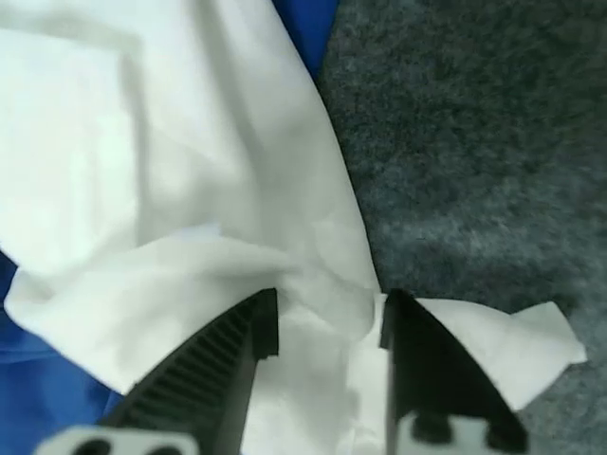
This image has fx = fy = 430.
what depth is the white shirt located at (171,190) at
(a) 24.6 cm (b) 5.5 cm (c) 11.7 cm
c
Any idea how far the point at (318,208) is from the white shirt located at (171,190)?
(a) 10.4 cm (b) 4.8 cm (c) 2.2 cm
b
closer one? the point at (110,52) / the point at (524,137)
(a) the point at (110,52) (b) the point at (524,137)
a
